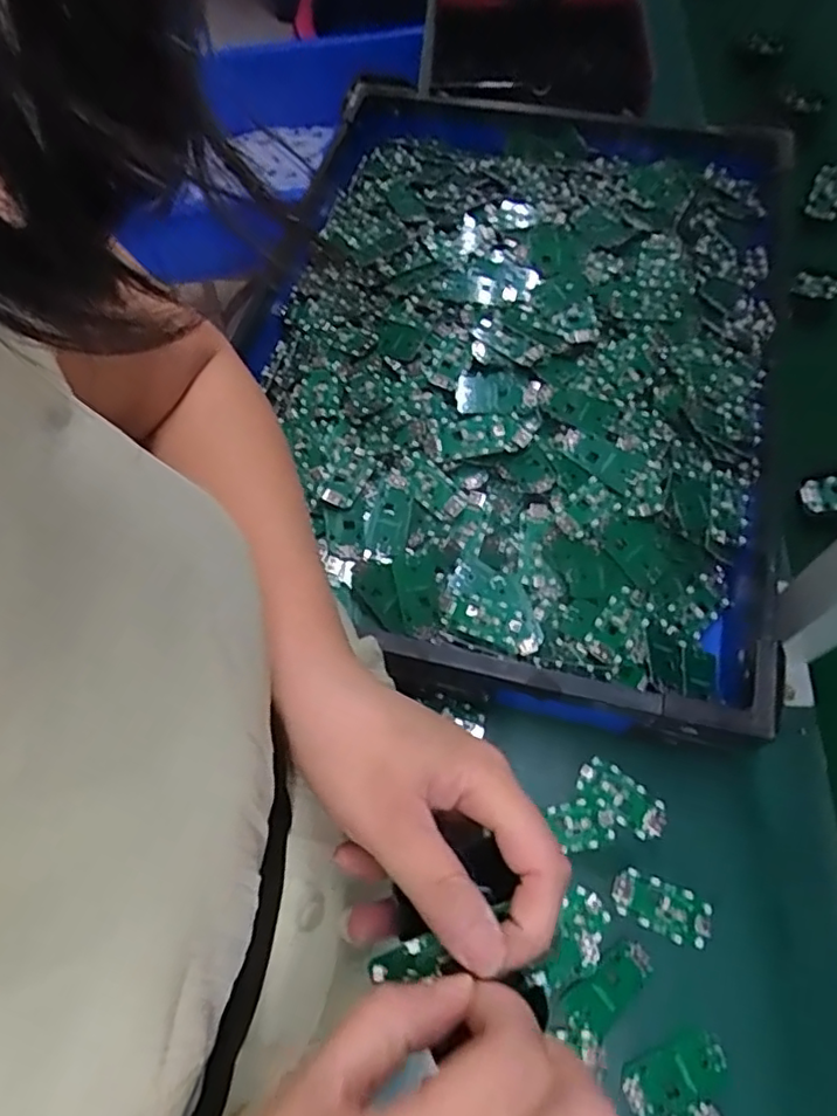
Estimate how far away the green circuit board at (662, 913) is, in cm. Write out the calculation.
Opposite edges: (612, 884), (711, 932)
True span ~ 7.4 cm
Span in pixels = sqrt((711 - 612)**2 + (932 - 884)**2) = 110 px
Focal length ~ 680 px
Distance = focal length * true span / span in pixels = 680 * 7.4 / 110 = 45.7 cm
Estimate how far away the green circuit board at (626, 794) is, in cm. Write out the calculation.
Opposite edges: (578, 774), (661, 836)
True span ~ 7.4 cm
Span in pixels = sqrt((661 - 578)**2 + (836 - 774)**2) = 104 px
Distance = focal length * true span / span in pixels = 680 * 7.4 / 104 = 48.4 cm
